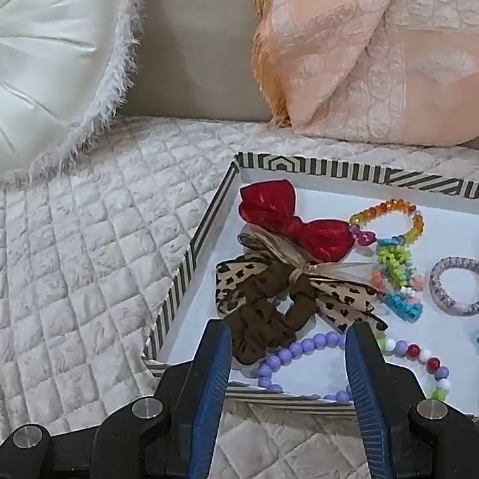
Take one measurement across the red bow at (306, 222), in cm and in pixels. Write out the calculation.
Actual size ≈ 10.8 cm
Endpoints: (243, 188), (351, 247)
Apparent size = sqrt((351 - 243)^2 + (247 - 188)^2) = 123 px
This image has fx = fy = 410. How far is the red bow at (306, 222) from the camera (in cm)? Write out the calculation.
Depth = focal length * actual size / apparent size = 410 * 10.8 / 123 = 36.0 cm
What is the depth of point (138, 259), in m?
0.346
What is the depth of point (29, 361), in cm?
26.6
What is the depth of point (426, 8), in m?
0.372
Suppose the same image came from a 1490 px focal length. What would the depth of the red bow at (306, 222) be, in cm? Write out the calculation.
Depth = focal length * actual size / apparent size = 1490 * 10.8 / 123 = 130.8 cm
